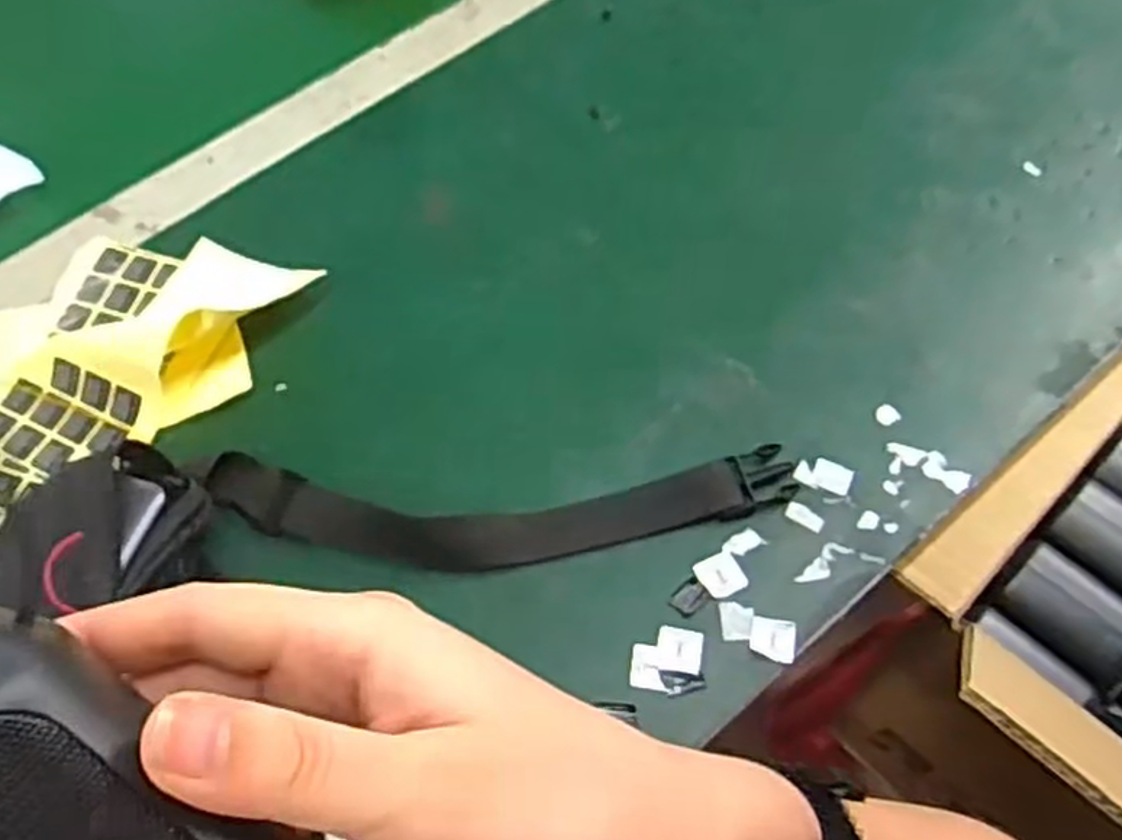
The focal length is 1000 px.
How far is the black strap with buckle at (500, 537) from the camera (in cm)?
47.7
